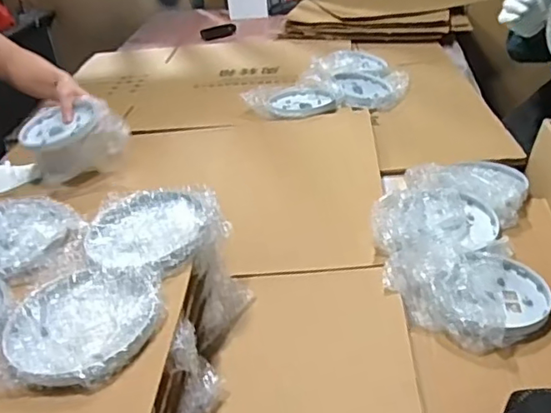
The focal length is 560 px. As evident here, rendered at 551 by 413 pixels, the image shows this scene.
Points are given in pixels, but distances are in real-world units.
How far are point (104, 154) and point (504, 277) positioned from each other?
66.3 cm

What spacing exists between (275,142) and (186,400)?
582mm

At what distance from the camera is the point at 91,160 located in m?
0.968

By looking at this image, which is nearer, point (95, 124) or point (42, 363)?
point (42, 363)

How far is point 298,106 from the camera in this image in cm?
111.8

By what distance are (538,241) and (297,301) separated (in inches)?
13.64

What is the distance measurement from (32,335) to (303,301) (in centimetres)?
31.3

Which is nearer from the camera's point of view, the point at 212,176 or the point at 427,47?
the point at 212,176

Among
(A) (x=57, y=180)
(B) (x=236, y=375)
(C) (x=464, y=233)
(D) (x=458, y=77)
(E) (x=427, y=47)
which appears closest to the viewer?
(B) (x=236, y=375)

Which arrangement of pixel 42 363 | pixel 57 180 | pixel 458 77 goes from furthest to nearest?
pixel 458 77 → pixel 57 180 → pixel 42 363

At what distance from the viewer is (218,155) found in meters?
1.029

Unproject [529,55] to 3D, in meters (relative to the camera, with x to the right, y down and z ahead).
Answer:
(0.505, -0.300, 1.111)

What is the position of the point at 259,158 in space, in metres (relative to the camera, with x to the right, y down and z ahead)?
(-0.028, -0.086, 1.004)

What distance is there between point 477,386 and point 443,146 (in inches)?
18.95

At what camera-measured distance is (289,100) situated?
1.131 m

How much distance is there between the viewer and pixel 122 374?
0.474 meters

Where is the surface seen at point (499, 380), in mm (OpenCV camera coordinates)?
(236, 183, 588)

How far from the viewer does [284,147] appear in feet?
3.320

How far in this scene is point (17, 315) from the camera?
1.713 feet

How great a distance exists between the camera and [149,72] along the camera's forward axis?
4.506ft

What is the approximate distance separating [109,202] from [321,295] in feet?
0.920

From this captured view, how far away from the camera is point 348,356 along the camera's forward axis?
2.023 feet

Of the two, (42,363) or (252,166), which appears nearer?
(42,363)
